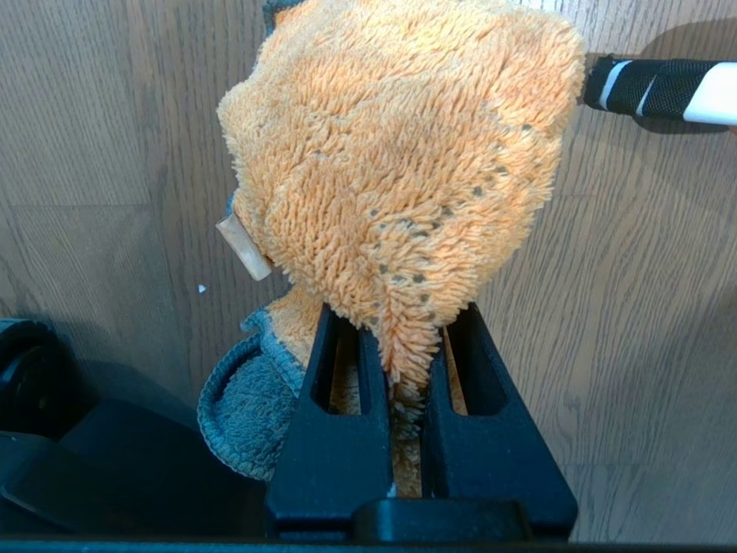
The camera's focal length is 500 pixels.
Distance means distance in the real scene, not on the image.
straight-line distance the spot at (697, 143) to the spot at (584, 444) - 0.317 m
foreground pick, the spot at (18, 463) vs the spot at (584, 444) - the spot at (18, 463)
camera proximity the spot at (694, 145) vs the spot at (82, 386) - the spot at (694, 145)
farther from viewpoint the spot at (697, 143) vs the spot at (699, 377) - the spot at (699, 377)
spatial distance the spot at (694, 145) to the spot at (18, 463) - 0.544 m
